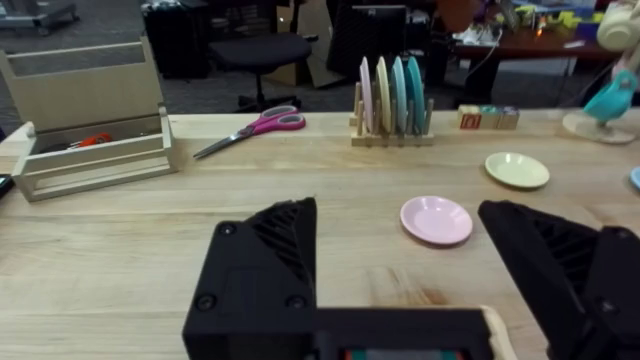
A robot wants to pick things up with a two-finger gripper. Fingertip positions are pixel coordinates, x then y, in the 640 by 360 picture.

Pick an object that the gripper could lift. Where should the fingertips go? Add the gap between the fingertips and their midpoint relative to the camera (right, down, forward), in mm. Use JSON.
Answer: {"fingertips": [[395, 214], [475, 235]], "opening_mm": 90, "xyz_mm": [136, 47, 423]}

